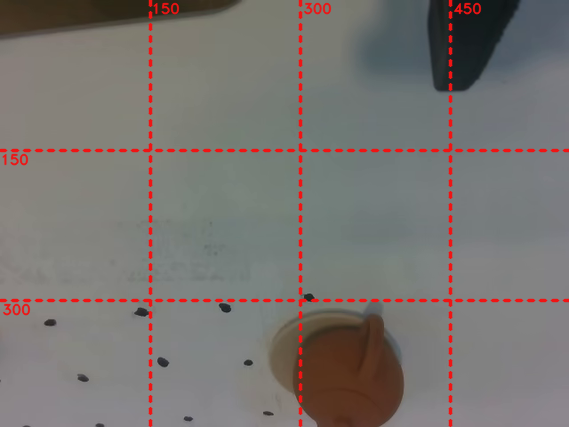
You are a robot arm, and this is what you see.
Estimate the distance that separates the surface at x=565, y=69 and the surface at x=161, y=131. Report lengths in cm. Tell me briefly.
The distance is about 13.6 cm.

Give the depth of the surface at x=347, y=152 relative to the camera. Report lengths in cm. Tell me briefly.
That's 19.5 cm.

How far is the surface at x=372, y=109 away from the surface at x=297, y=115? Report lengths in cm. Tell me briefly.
It comes to 2.6 cm.

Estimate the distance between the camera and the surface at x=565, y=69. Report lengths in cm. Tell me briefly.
About 17.0 cm from the camera.

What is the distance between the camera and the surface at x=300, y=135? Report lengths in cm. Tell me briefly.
The camera is 19.3 cm from the surface at x=300, y=135.

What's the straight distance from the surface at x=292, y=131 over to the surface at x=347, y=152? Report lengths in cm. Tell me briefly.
Approximately 2.1 cm.

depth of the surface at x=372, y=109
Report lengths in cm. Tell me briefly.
The surface at x=372, y=109 sits about 18.4 cm away.

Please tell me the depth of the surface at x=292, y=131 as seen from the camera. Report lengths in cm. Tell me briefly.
About 19.3 cm from the camera.

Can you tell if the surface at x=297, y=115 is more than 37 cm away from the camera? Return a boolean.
false

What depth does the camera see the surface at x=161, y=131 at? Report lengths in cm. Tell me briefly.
I'd say 19.8 cm.

